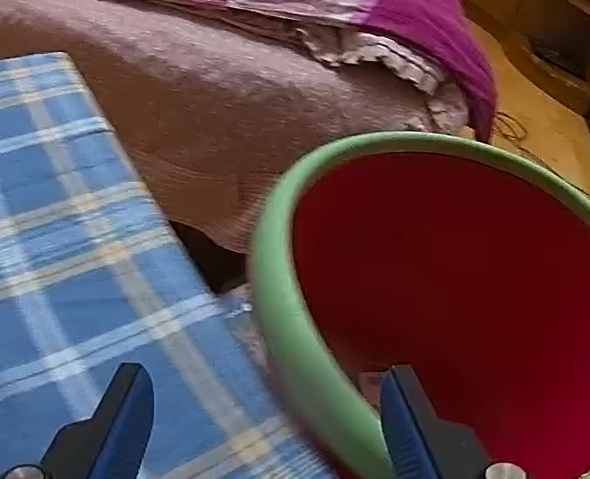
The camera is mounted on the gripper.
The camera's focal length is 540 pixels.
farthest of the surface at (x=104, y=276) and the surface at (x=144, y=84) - The surface at (x=144, y=84)
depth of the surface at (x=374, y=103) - 63.4 cm
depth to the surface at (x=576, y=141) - 192.6 cm
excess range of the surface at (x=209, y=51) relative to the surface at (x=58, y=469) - 56.2 cm
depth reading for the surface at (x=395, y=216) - 36.6 cm
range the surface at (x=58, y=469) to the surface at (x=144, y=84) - 63.9 cm
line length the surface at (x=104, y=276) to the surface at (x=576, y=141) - 212.8 cm
